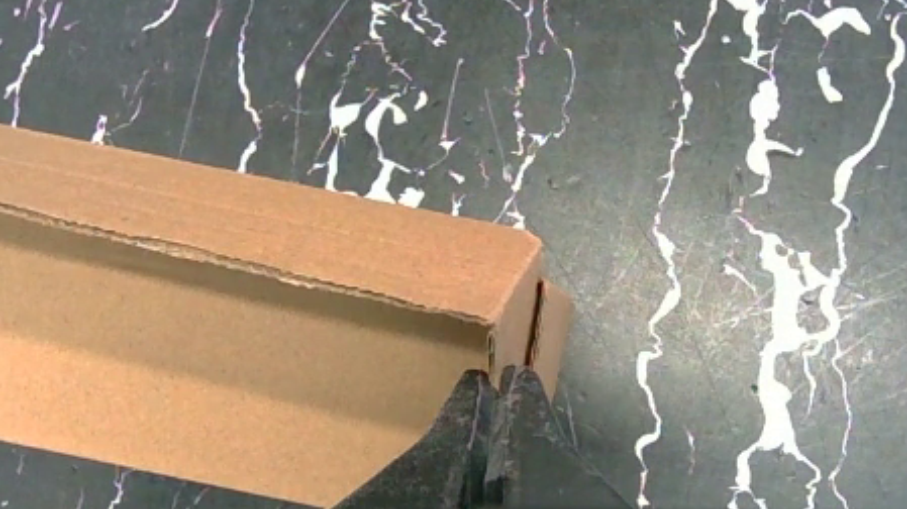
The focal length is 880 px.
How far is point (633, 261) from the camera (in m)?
0.260
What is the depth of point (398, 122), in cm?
26.9
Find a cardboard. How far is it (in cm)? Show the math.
Location: (122, 308)
Opposite edges: (75, 455), (136, 154)
Span in the image = √((136 - 75)² + (455 - 154)²) = 307 px
Physical span ≈ 6.2 cm
Distance = focal length · physical span / span in the image = 880 · 6.2 / 307 = 17.8 cm
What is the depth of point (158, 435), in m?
0.173
